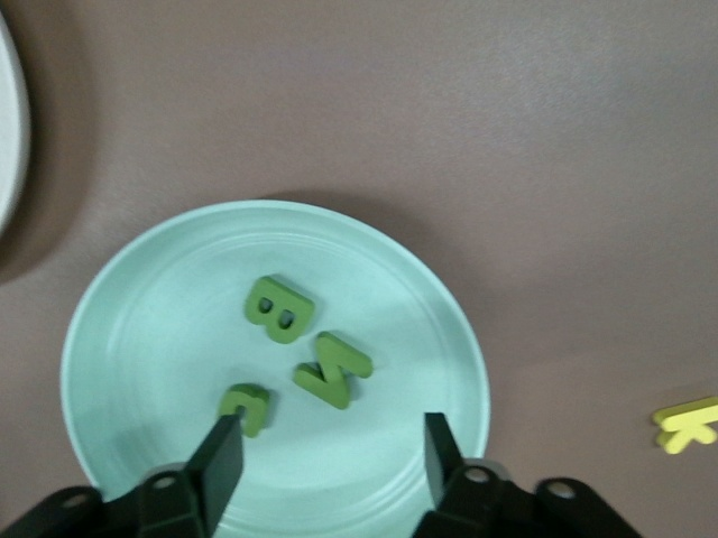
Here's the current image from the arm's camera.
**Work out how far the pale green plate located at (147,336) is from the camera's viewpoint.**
209 millimeters

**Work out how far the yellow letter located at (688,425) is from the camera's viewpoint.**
216 millimeters

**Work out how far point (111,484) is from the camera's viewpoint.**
209 millimeters

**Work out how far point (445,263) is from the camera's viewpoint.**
206 millimeters

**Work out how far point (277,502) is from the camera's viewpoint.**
234 millimeters

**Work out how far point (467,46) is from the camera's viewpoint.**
184 millimeters

